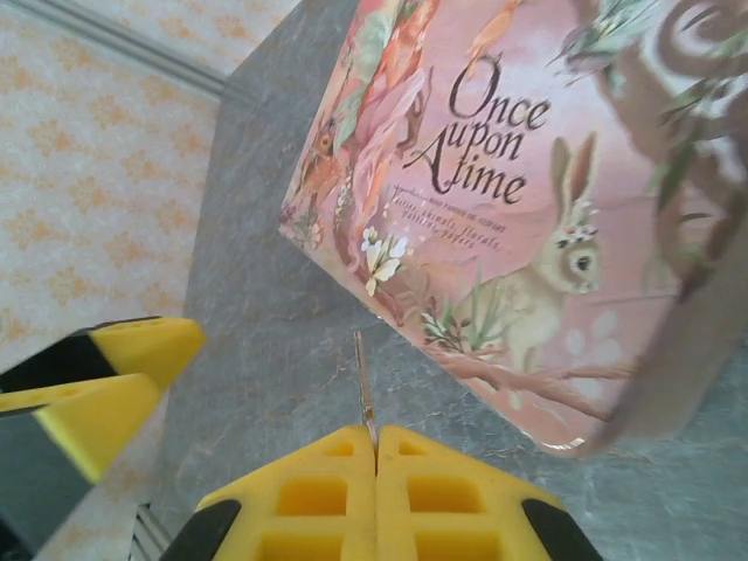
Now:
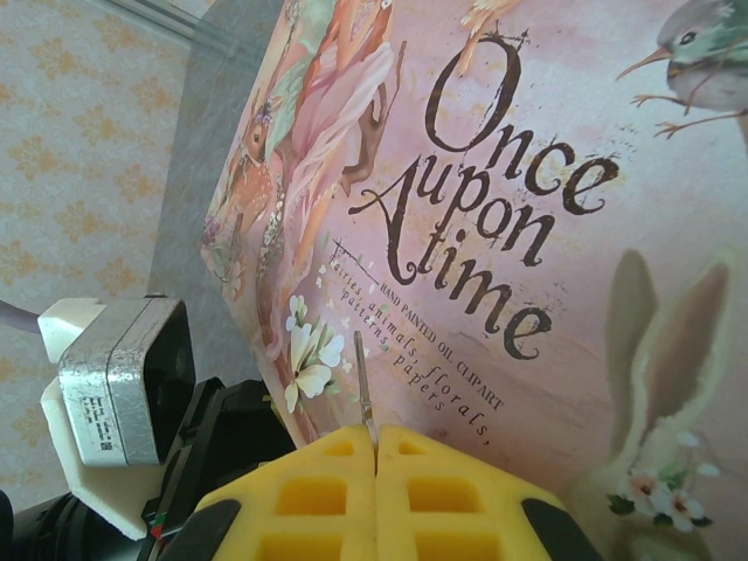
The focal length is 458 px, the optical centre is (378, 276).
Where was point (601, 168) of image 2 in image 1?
[542, 107]
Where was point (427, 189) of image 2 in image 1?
[453, 141]
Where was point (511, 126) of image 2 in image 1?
[498, 98]
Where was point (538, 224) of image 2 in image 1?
[515, 140]
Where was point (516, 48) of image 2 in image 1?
[497, 61]
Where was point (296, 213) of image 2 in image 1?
[362, 179]
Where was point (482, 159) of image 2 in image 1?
[483, 117]
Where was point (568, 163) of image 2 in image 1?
[527, 108]
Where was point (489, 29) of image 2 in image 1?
[482, 54]
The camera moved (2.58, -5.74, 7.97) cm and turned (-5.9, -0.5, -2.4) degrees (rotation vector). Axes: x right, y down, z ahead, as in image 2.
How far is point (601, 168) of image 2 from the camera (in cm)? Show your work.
In image 1: (542, 107)
Lens distortion: small
Corrected for the turn = (542, 107) rotated by (5.9, 0.5, 2.4) degrees = (562, 58)
Parallax in y = 58 - 168 = -110 px
Pixels from centre = 58 - 276 = -218 px
Depth = (focal length * move down - pixels from centre * move ahead) / parallax = (458 * (-5.74) - (-218) * 7.97) / (-110) = (-2628.92 - (-1737.46)) / (-110) = -891.46 / (-110) = 8.1 cm
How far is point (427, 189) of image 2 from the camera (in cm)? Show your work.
In image 1: (453, 141)
Lens distortion: small
Corrected for the turn = (453, 141) rotated by (5.9, 0.5, 2.4) degrees = (467, 91)
Parallax in y = 91 - 189 = -98 px
Pixels from centre = 91 - 276 = -185 px
Depth = (focal length * move down - pixels from centre * move ahead) / parallax = (458 * (-5.74) - (-185) * 7.97) / (-98) = (-2628.92 - (-1474.45)) / (-98) = -1154.47 / (-98) = 11.8 cm
